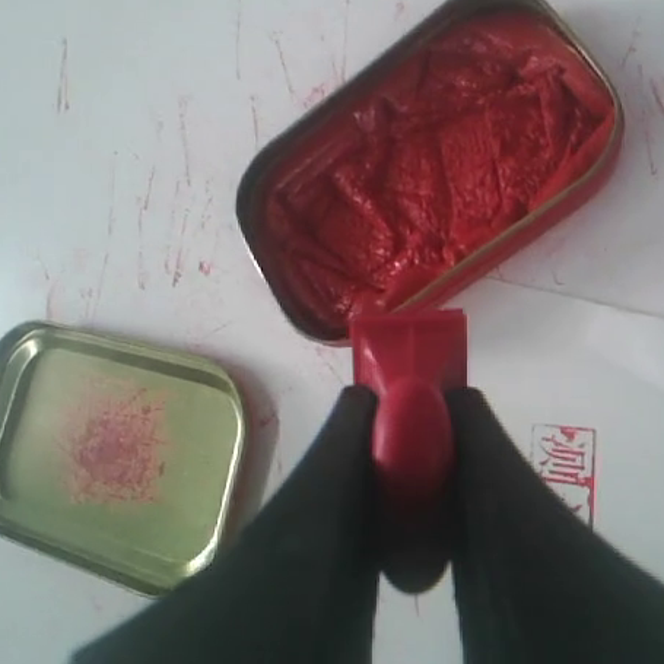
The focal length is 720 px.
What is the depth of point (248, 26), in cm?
30.1
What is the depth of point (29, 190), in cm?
32.4
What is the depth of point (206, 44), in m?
0.307
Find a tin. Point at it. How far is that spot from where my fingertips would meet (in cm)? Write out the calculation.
Where the fingertips would meet: pixel (411, 487), depth ~ 12.0 cm
Tin: pixel (101, 453), depth ~ 28.3 cm
Forward = object depth - fingertip depth = 28.3 - 12.0 = 16.3 cm
Right of the fingertips ~ -11.9 cm
Down from the fingertips ~ 3.2 cm
Distance = sqrt(forward**2 + right**2 + down**2) = sqrt(16.3**2 + (-11.9)**2 + 3.2**2) = 20.4 cm
